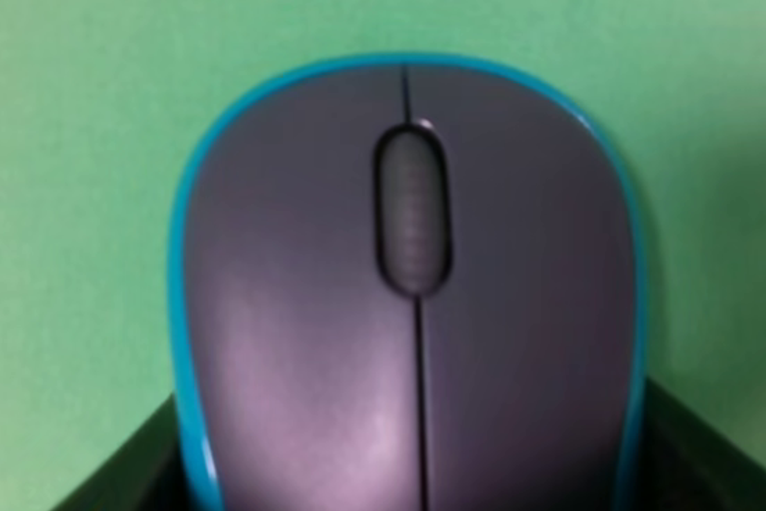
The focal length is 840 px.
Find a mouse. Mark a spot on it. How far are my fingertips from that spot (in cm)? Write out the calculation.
Where the fingertips would meet: pixel (402, 443), depth ≈ 12.4 cm
Mouse: pixel (407, 278), depth ≈ 10.1 cm
Ahead = object depth - fingertip depth = 10.1 - 12.4 = -2.3 cm
Right of the fingertips ≈ 0.0 cm
Down from the fingertips ≈ -2.5 cm
Straight-line distance = √(ahead² + right² + down²) = √((-2.3)² + 0.0² + (-2.5)²) = 3.4 cm
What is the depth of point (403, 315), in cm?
9.9
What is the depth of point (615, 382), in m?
0.108
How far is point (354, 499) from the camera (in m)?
0.096
